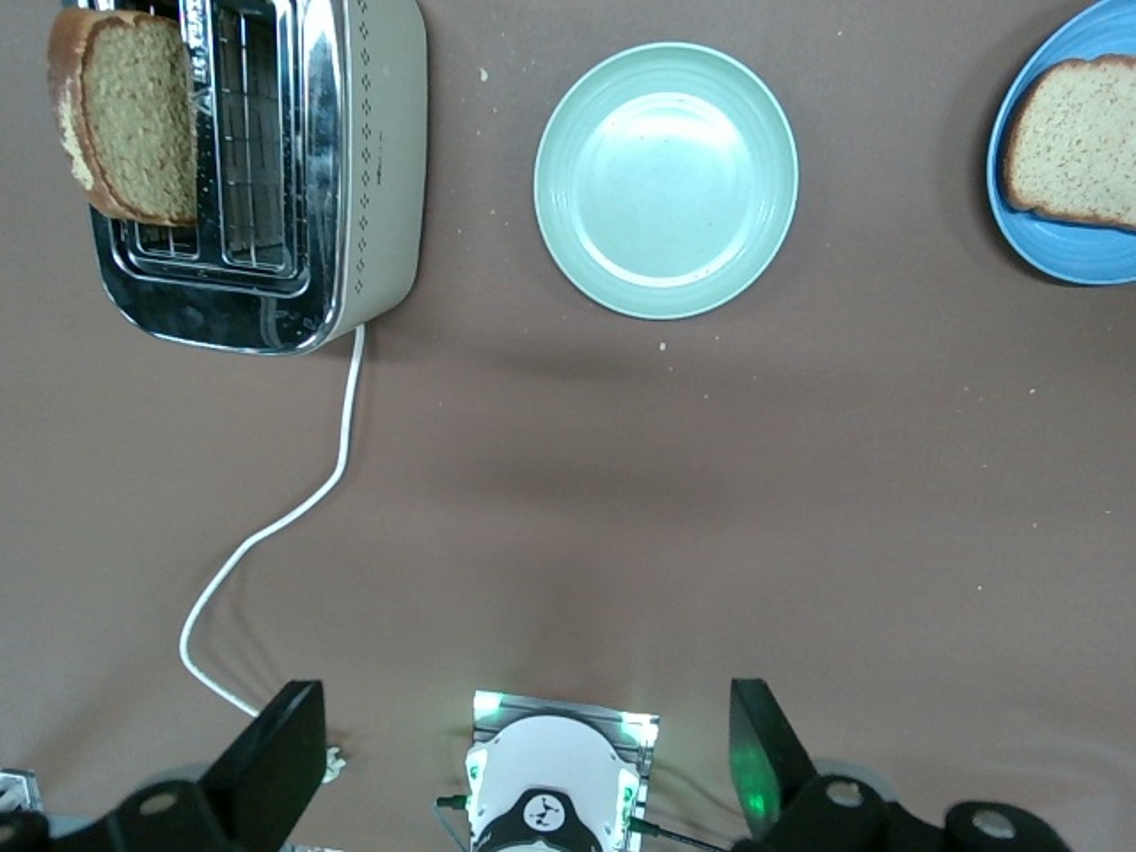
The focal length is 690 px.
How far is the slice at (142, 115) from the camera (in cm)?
36.8
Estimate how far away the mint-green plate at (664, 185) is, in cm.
49.9
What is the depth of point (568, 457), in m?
0.625
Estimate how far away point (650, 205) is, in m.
0.540
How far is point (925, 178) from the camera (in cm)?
52.5
